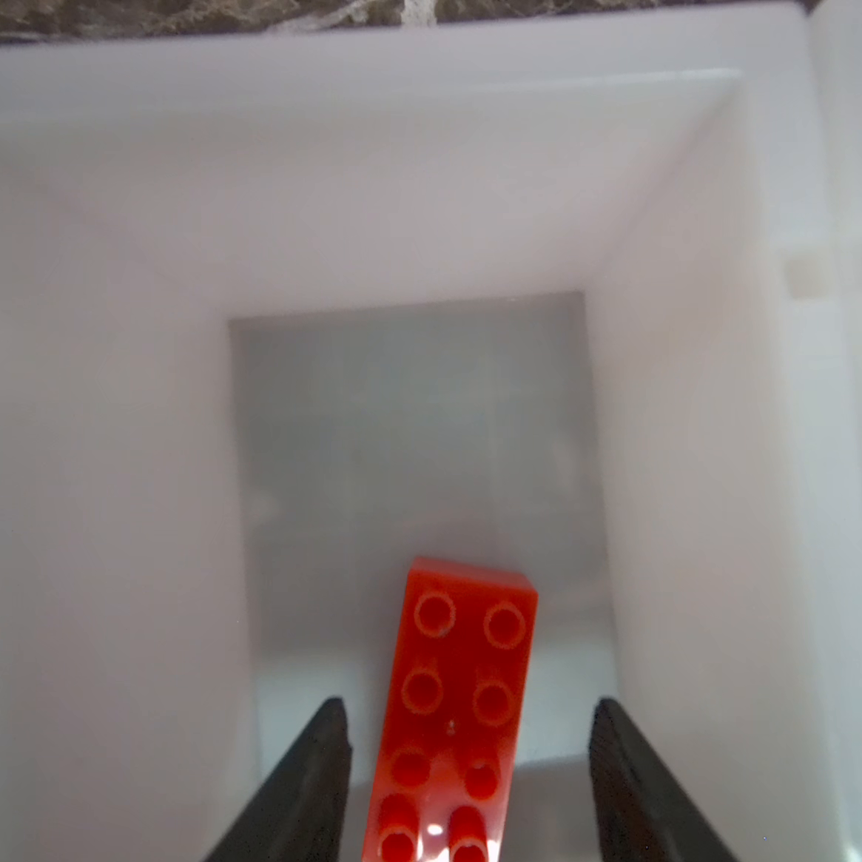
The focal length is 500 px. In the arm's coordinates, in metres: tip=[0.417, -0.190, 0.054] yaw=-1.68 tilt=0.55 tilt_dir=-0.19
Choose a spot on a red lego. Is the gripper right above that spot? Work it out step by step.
Red lego: at (467, 608)
Where the gripper would land: (458, 685)
Gap right in the image ≈ 0.002 m
Gap up in the image ≈ 0.016 m
Image right, in the arm's axes = (cos(yaw), sin(yaw)) = (cos(-1.68), sin(-1.68)) = (-0.109, -0.994)
Image up, in the arm's axes = (-sin(yaw), cos(yaw)) = (0.994, -0.109)
Move = gap right * image right + gap up * image up = 0.002 * (-0.109, -0.994) + 0.016 * (0.994, -0.109) = (0.016, -0.004) m
New position = tip + move = (0.417, -0.190) + (0.016, -0.004) = (0.433, -0.194) m
Length of the move = sqrt(0.016^2 + (-0.004)^2) = 0.016 m
Lined up (within 0.02 m)? 0.016 < 0.02, so yes
